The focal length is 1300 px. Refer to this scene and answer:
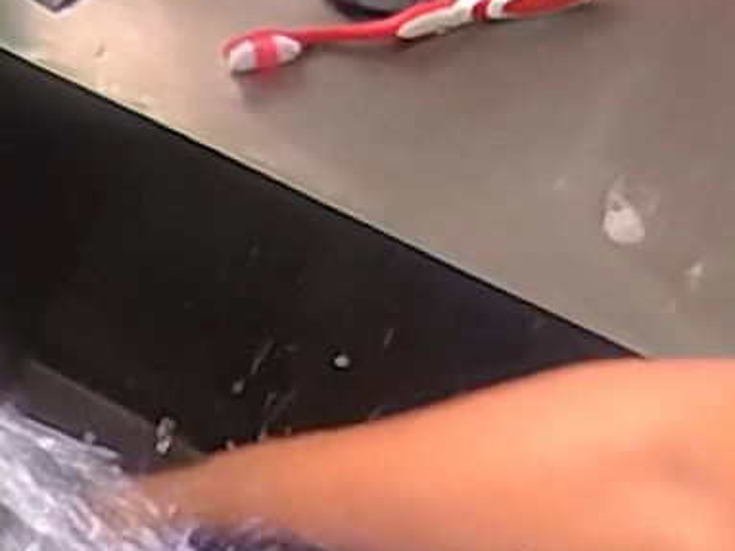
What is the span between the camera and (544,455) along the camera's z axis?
483 mm

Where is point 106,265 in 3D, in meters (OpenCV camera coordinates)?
(-0.161, -0.006, 0.791)

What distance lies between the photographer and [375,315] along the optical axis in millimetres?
763

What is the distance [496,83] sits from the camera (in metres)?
0.608

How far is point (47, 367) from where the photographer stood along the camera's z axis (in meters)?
0.854

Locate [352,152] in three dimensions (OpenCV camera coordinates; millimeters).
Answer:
(-8, -54, 576)

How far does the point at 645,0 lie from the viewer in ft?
2.095

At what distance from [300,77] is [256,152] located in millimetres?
46

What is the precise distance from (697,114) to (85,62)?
27.9cm

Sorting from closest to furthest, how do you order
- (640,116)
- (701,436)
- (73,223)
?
(701,436) → (640,116) → (73,223)

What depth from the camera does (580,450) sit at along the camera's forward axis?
475mm

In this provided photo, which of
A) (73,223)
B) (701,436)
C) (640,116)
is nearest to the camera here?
(701,436)

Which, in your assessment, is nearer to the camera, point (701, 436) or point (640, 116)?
point (701, 436)

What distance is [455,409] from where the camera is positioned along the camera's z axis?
51.3 centimetres

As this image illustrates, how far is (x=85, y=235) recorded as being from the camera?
0.777 meters

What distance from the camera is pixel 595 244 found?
580 millimetres

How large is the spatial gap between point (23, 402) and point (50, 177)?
0.631 ft

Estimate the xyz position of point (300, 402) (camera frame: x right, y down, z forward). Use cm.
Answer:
(-4.4, 7.8, 81.5)

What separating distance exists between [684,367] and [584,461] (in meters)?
0.046

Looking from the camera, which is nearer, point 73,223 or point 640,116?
point 640,116

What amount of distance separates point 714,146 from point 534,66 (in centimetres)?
8.6
